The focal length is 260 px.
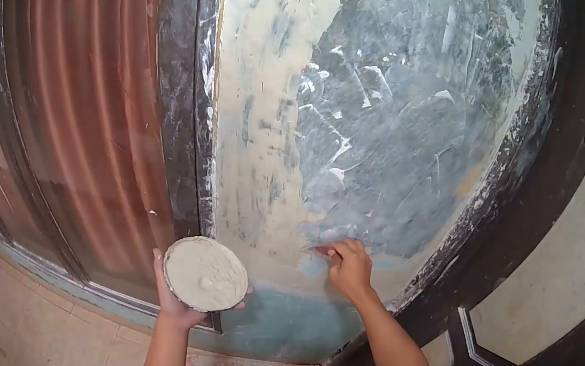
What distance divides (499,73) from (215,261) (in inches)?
25.22

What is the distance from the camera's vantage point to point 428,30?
0.32m

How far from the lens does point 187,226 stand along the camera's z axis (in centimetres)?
60.6

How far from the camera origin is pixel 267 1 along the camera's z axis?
1.029 feet

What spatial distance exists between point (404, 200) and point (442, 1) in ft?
1.30

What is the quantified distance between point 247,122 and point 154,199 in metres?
0.70

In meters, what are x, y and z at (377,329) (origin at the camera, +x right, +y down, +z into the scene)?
(0.165, 0.272, 0.414)

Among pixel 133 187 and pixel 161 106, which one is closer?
pixel 161 106

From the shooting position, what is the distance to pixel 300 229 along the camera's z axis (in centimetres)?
58.2

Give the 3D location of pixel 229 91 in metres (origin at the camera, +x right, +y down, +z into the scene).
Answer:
(-0.101, -0.152, 0.401)

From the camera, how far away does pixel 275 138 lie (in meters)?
0.45

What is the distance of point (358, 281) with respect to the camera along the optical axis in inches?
18.87

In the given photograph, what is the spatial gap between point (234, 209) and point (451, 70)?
1.677 feet

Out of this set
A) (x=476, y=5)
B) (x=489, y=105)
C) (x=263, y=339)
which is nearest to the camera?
(x=476, y=5)

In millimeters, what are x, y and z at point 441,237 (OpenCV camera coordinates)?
(390, 140, 587)

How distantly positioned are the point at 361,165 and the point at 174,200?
41.7 cm

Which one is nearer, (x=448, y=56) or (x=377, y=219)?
(x=448, y=56)

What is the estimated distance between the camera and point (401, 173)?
48.2 cm

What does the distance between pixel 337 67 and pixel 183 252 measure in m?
0.40

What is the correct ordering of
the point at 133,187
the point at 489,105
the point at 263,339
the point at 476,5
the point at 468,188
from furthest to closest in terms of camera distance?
the point at 263,339 → the point at 133,187 → the point at 468,188 → the point at 489,105 → the point at 476,5

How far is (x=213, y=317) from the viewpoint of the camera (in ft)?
2.98

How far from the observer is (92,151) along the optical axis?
0.81 meters
